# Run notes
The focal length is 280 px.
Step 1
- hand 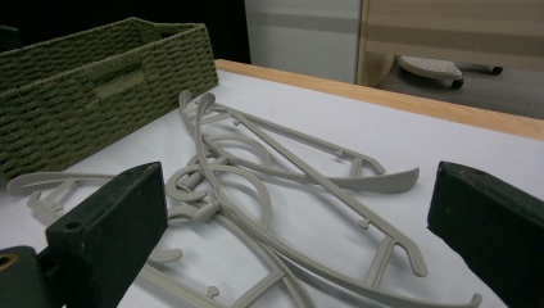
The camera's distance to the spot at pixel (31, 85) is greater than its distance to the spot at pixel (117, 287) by 28 cm.
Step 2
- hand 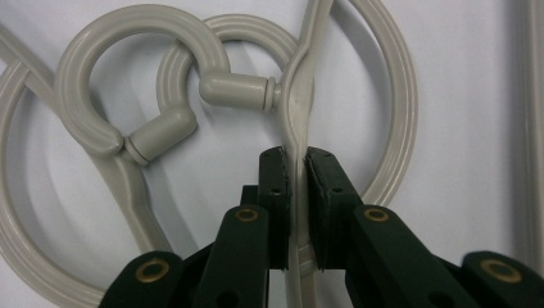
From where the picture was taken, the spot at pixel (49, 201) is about 11 cm away.
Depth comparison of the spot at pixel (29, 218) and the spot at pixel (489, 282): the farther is the spot at pixel (29, 218).
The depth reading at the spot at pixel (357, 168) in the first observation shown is 32 cm.
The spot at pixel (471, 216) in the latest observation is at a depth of 11 cm.
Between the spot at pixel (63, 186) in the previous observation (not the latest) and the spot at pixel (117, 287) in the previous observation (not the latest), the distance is 37 cm.
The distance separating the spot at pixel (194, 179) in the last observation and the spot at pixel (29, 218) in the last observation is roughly 6 cm.
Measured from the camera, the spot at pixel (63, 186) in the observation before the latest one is 35 cm away.
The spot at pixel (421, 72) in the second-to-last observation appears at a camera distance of 164 cm.
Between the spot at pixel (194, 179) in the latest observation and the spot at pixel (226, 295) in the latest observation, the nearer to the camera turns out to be the spot at pixel (226, 295) in the latest observation.
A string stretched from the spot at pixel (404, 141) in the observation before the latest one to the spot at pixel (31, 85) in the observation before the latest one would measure 48 cm.
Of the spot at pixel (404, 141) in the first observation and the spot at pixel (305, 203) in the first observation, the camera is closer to the spot at pixel (305, 203) in the first observation.
